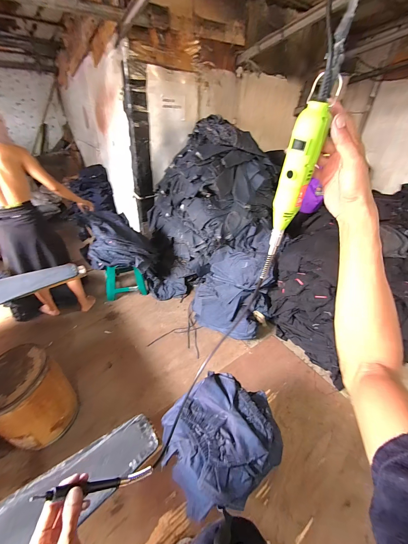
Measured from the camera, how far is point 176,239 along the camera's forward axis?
8.253ft

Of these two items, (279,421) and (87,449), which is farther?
(279,421)

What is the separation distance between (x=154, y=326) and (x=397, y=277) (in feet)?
6.472

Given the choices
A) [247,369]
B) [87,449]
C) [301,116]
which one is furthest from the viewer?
[247,369]

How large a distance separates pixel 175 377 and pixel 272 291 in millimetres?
1143

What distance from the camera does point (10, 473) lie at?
1.310 meters

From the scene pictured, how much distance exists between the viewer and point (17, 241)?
1.676 m

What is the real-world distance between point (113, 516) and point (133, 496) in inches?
4.51

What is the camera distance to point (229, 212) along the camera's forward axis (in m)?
2.206

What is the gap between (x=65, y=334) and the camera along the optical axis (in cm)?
213.2

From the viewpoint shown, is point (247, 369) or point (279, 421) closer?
point (279, 421)

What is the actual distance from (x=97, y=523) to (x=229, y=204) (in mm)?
2394

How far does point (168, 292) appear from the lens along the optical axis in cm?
253.4

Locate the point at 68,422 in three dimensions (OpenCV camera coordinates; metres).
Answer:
(-0.876, 0.972, 1.463)

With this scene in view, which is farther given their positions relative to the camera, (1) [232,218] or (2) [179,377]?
(1) [232,218]

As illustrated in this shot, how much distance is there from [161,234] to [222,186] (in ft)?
2.871

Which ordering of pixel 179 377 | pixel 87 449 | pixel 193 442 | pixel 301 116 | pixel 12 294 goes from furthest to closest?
pixel 179 377 → pixel 12 294 → pixel 193 442 → pixel 87 449 → pixel 301 116

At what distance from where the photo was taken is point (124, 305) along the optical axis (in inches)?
94.99

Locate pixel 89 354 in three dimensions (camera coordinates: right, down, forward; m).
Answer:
(-0.982, 0.709, 1.938)

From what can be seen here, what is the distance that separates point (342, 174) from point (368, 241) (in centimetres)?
10.6

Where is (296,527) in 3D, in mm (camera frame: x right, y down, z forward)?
(472, 1307, 1155)

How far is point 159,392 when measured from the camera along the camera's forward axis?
1.742 metres

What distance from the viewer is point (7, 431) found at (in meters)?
1.164
